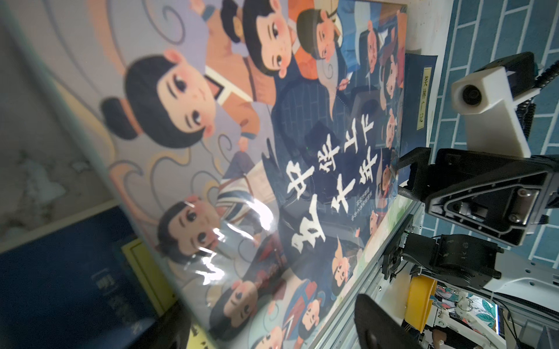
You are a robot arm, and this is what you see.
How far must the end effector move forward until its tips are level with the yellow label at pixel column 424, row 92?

30.2 centimetres.

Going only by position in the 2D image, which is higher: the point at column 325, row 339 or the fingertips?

The fingertips.

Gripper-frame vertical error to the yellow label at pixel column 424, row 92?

Up by 7.8 centimetres.

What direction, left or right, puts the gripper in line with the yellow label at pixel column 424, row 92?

Right.

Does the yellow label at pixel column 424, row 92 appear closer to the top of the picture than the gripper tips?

Yes.

